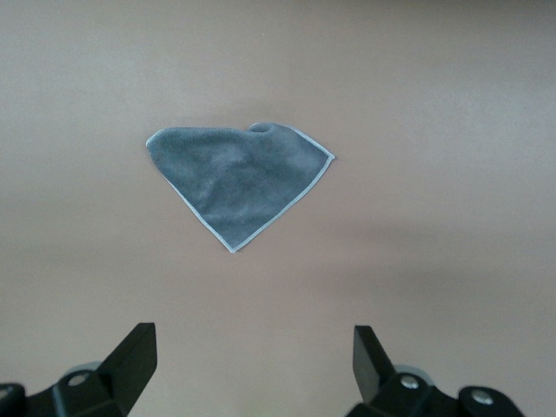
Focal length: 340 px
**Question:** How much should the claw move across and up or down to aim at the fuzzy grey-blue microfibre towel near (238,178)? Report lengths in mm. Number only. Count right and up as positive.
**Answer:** -54, 65

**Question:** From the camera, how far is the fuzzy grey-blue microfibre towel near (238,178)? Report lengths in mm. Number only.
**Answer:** 556

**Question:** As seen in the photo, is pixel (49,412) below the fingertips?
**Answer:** yes

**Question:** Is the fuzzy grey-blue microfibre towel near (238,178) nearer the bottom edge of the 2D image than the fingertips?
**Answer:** no

